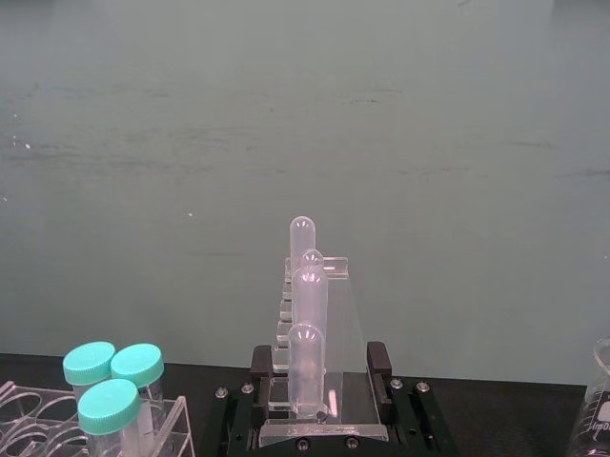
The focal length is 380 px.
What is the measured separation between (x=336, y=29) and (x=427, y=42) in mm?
149

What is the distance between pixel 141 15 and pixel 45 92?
243 mm

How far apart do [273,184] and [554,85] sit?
50.7 cm

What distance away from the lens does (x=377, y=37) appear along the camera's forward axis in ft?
2.00

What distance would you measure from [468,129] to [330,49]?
0.28 metres

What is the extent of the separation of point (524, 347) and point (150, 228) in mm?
847

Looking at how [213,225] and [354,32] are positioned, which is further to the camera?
[213,225]

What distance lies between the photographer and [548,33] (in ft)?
1.93

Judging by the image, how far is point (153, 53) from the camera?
65.3cm

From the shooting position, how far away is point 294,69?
64.1 centimetres

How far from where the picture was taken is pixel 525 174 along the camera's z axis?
0.67 meters

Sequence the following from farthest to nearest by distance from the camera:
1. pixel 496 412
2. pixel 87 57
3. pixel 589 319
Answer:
pixel 589 319 > pixel 87 57 > pixel 496 412

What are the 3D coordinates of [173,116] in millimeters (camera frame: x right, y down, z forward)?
(-239, -209, 691)

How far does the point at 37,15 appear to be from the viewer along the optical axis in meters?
0.65

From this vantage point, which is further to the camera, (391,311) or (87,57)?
(391,311)

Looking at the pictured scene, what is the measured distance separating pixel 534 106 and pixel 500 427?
1.713 feet

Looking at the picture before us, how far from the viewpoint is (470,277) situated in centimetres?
76.1

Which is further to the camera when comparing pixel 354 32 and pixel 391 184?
pixel 391 184

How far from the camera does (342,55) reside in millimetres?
625

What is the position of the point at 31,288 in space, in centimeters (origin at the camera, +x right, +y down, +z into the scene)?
(-62.5, 13.7, 85.6)

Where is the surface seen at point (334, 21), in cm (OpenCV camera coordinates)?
(5.0, -34.0, 60.8)

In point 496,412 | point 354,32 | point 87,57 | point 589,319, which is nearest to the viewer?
point 496,412

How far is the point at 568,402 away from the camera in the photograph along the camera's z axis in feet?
1.24
